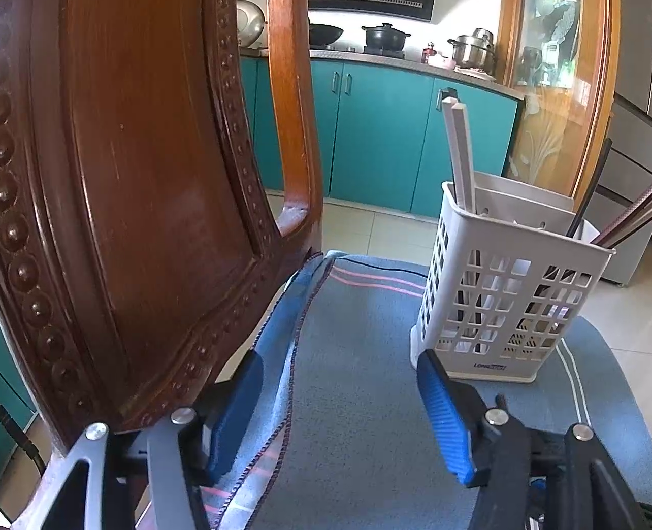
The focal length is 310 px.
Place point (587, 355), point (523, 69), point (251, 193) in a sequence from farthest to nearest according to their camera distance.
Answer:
point (523, 69), point (587, 355), point (251, 193)

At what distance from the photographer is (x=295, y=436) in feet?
0.643

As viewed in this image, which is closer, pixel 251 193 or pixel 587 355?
pixel 251 193

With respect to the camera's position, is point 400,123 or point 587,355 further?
point 400,123

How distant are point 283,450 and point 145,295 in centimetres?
14.0

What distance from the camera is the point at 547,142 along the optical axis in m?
0.918

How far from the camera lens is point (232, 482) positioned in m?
0.162

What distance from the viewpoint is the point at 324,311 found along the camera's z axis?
0.298 m

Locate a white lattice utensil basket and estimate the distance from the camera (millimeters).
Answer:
(504,301), 206 millimeters

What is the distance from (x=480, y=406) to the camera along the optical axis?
0.241 ft

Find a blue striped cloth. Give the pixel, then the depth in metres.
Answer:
(352,459), 0.186 metres

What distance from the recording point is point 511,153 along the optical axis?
4.216 feet

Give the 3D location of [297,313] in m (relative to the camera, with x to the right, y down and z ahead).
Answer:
(-0.026, 0.044, 0.283)

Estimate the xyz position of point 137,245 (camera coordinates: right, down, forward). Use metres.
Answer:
(-0.082, -0.009, 0.118)

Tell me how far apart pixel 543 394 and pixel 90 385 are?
1.120 feet

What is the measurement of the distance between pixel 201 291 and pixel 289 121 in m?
0.183

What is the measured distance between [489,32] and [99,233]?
2.029m

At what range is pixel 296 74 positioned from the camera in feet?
0.791

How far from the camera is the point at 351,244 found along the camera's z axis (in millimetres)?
1315
